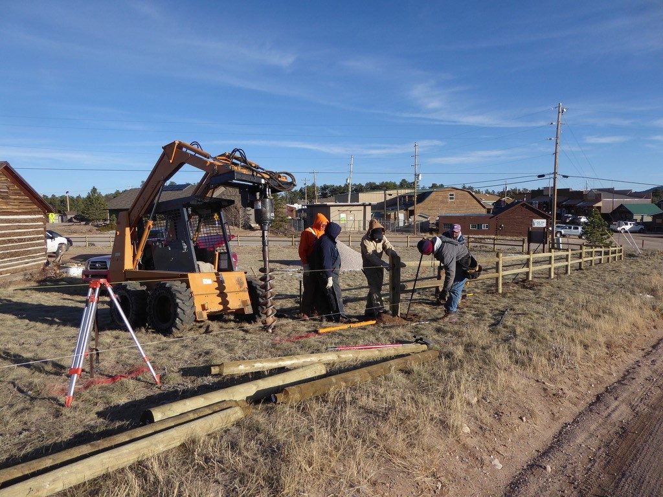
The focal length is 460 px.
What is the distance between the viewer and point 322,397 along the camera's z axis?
4.59 meters

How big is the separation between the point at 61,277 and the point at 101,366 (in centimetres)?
1195

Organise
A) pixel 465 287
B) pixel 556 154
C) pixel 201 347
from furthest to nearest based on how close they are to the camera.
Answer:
1. pixel 556 154
2. pixel 465 287
3. pixel 201 347

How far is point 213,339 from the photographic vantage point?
725 centimetres

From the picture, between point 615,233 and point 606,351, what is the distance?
55.1 metres

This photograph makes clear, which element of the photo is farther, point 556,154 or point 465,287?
point 556,154

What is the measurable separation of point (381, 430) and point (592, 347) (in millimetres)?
4562

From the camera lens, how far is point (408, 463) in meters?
3.52

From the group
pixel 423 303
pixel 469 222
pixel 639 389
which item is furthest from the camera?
pixel 469 222

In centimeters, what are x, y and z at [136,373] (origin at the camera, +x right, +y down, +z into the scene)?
(-236, 151, 553)

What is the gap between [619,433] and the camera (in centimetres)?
457

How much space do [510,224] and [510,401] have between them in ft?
151

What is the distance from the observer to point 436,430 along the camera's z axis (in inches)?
161

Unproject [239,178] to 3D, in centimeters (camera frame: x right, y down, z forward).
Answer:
(-138, -104, 684)

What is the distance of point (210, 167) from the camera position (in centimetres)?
727

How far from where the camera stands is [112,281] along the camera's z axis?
9.02 m

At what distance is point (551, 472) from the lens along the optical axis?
3.85 m

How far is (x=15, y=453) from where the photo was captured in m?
3.54

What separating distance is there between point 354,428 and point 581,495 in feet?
5.97

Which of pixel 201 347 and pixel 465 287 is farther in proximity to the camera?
pixel 465 287

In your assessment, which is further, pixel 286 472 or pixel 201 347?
pixel 201 347

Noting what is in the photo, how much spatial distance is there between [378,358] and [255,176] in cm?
330

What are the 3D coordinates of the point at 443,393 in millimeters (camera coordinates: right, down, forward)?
(1146, 1491, 4695)
